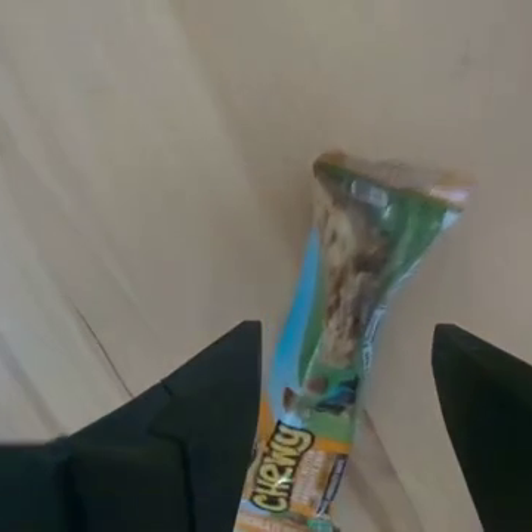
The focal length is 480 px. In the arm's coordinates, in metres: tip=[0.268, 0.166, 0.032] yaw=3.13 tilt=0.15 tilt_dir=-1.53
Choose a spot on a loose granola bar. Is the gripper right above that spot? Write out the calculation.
Loose granola bar: at (342, 340)
Where the gripper would land: (339, 305)
Offset right in the image ≈ 0.001 m
Offset up in the image ≈ -0.011 m
Image right, in the arm's axes = (cos(yaw), sin(yaw)) = (cos(3.13), sin(3.13)) = (-1.000, 0.012)
Image up, in the arm's axes = (-sin(yaw), cos(yaw)) = (-0.012, -1.000)
Move = offset right × image right + offset up × image up = 0.001 × (-1.000, 0.012) + (-0.011) × (-0.012, -1.000) = (-0.001, 0.011) m
Goal = tip + move = (0.268, 0.166) + (-0.001, 0.011) = (0.267, 0.177) m
Length of the move = √((-0.001)² + 0.011²) = 0.011 m
Lined up (within 0.02 m)? 0.011 < 0.02, so yes
